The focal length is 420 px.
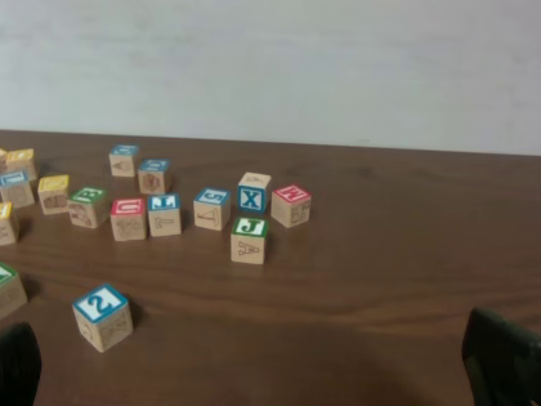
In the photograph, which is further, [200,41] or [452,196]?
[200,41]

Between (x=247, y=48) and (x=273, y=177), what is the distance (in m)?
0.179

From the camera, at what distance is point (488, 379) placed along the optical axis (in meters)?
0.089

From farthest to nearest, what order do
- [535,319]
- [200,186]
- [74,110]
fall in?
[74,110] → [200,186] → [535,319]

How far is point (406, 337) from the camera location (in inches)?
12.42

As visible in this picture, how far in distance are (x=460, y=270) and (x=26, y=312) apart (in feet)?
1.214

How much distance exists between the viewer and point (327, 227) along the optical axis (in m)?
0.435

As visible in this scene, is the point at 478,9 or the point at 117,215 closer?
the point at 117,215

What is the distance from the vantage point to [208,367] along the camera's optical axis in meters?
0.283

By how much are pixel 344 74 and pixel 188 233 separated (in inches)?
12.28

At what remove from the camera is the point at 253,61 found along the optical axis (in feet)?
1.849

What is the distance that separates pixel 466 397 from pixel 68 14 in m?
0.610

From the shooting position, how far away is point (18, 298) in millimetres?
315

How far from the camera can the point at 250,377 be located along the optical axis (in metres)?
0.279

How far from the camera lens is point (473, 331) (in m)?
0.094

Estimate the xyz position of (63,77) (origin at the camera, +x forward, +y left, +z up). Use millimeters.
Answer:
(586, 302, 182)

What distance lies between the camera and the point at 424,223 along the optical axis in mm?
451

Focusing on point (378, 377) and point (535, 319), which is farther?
point (535, 319)

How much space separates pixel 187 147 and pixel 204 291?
0.975 feet

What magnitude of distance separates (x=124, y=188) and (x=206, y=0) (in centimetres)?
26.2

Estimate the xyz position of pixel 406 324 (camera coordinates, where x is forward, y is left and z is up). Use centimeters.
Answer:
(32.7, -10.3, -9.3)

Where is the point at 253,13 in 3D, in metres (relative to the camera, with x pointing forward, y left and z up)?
(0.532, 0.023, 0.242)

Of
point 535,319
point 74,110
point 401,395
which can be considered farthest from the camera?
point 74,110
